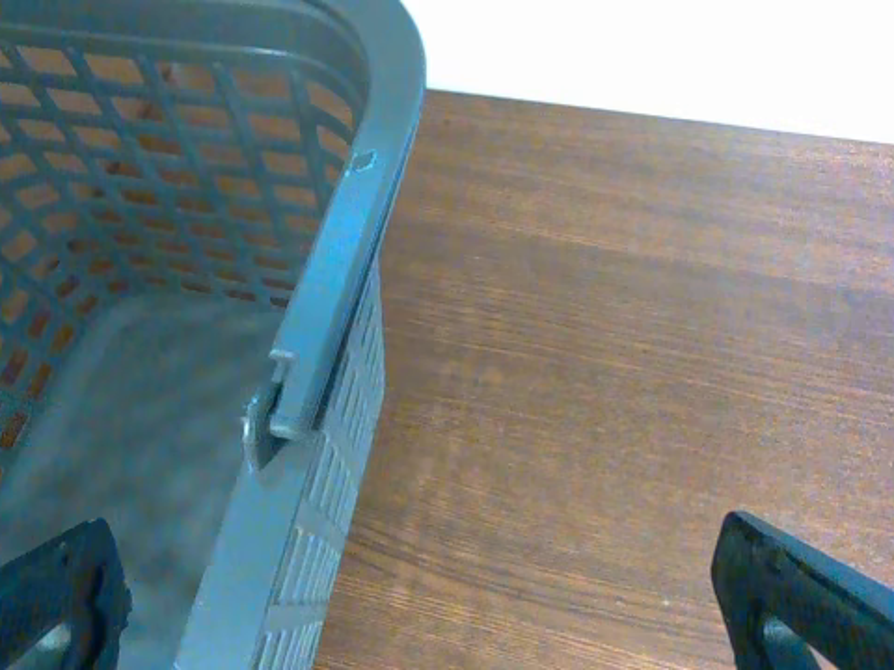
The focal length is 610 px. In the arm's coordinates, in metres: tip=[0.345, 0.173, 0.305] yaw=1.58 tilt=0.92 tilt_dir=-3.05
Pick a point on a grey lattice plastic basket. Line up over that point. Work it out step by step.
Grey lattice plastic basket: pixel (118, 160)
Spot straight below the gripper: (466, 616)
Error right in the picture ≈ -0.190 m
Error up in the picture ≈ 0.230 m
Picture right, in the arm's axes = (cos(yaw), sin(yaw)) = (cos(1.58), sin(1.58)) = (-0.009, 1.000)
Picture up, in the arm's axes = (-sin(yaw), cos(yaw)) = (-1.000, -0.009)
Move = error right × picture right + error up × picture up = -0.190 × (-0.009, 1.000) + 0.230 × (-1.000, -0.009) = (-0.228, -0.192) m
Target = tip + move = (0.345, 0.173) + (-0.228, -0.192) = (0.117, -0.019) m
Distance to move = √((-0.228)² + (-0.192)²) = 0.298 m
Lined up already (within 0.02 m)? 0.298 ≥ 0.02, so no
